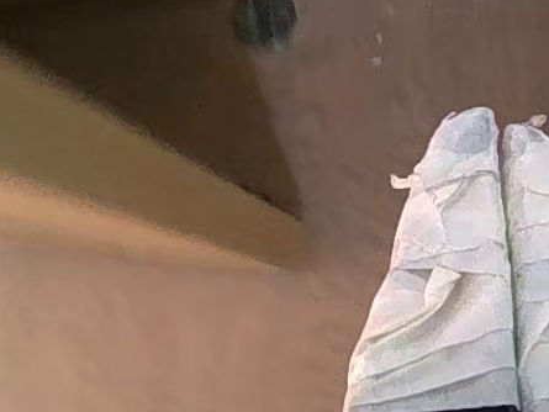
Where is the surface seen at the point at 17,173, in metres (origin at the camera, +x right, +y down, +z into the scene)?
(-0.095, -0.013, 0.325)

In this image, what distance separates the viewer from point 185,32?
0.787 metres

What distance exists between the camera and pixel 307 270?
710 millimetres

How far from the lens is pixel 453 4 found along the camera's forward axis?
721mm

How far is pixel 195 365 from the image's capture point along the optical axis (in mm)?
725

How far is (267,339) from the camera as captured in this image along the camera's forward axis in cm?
71.1

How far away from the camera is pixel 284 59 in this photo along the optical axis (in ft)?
2.483

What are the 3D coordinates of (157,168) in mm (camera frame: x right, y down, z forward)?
(-58, -20, 427)

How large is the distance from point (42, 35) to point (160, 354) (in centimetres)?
33.7

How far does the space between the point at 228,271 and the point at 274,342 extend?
0.243 feet

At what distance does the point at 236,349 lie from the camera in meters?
0.718

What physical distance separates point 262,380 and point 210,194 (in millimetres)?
269

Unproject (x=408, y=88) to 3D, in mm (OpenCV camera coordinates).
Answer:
(124, -107, 720)

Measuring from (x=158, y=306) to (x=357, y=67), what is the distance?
0.280 m

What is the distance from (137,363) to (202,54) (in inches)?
11.37

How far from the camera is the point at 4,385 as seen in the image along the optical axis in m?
0.778

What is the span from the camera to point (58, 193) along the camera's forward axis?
35.4 cm
